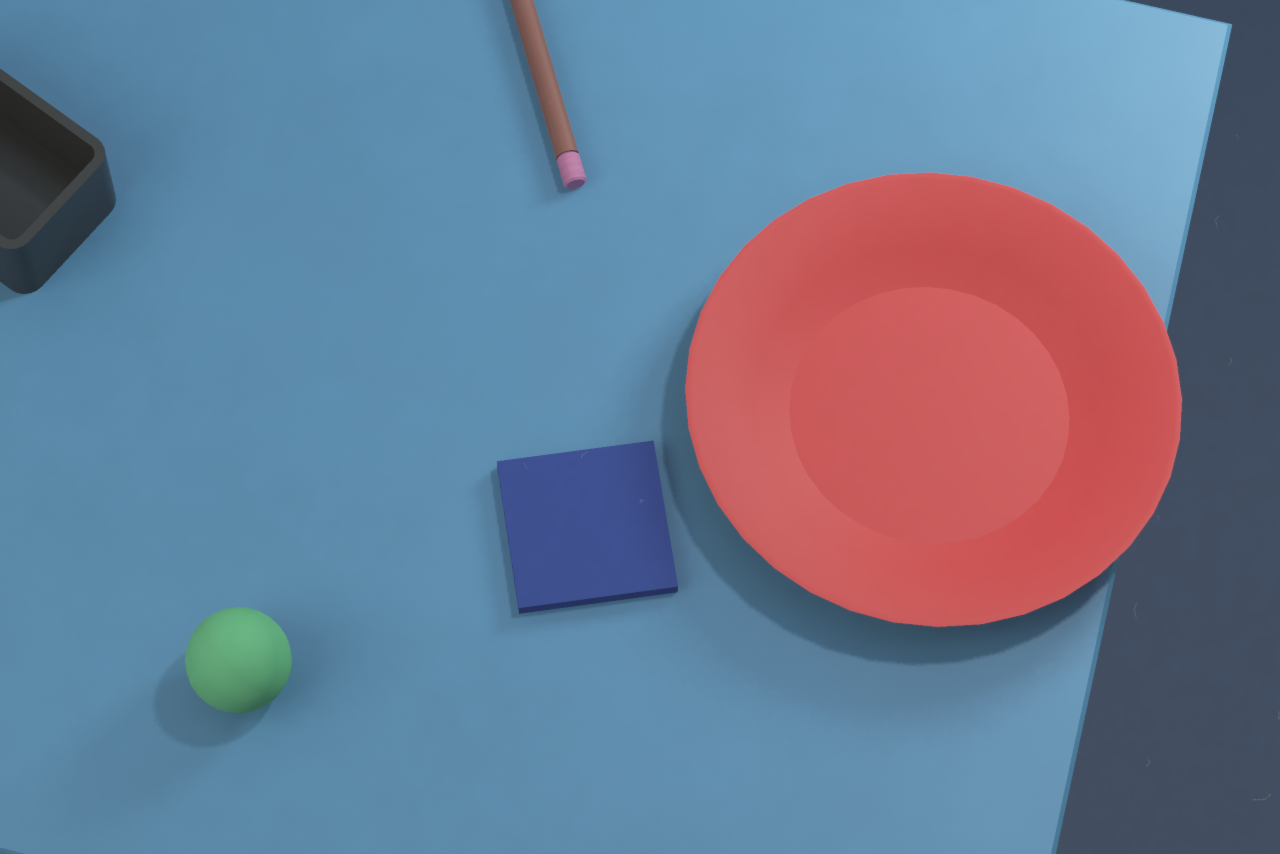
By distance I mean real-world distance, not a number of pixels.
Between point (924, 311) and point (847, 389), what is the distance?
1.96 inches

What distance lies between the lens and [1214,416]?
2402 mm

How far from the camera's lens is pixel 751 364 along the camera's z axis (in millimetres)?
1610

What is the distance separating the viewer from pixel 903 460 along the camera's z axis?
1.602m

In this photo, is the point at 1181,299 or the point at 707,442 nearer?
the point at 707,442

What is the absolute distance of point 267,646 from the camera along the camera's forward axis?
152.6cm

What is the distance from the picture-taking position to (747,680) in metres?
1.566

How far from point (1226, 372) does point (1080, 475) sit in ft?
2.758

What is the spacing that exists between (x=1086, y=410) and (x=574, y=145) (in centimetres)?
24.9

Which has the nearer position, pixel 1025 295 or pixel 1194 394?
pixel 1025 295

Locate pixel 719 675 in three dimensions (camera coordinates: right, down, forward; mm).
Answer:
(33, 102, 1566)

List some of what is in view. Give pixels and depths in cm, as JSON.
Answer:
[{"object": "plate", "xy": [933, 399], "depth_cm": 161.3}, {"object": "tile", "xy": [587, 527], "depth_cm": 158.4}]

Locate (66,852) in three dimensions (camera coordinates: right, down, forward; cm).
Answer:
(-23.0, 17.1, 153.1)

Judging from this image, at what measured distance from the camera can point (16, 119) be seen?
164.8cm

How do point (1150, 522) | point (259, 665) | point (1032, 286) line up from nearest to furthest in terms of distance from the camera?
1. point (259, 665)
2. point (1032, 286)
3. point (1150, 522)

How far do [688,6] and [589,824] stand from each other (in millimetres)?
381

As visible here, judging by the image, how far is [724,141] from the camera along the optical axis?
5.462 feet

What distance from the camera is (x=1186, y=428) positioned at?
2.398 m
